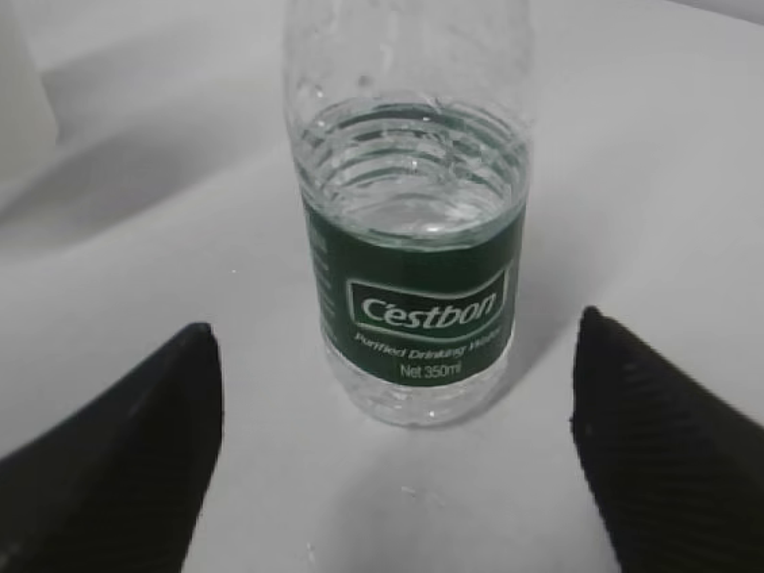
fingertip-to-green label at column 415, row 281 distance (m): 0.04
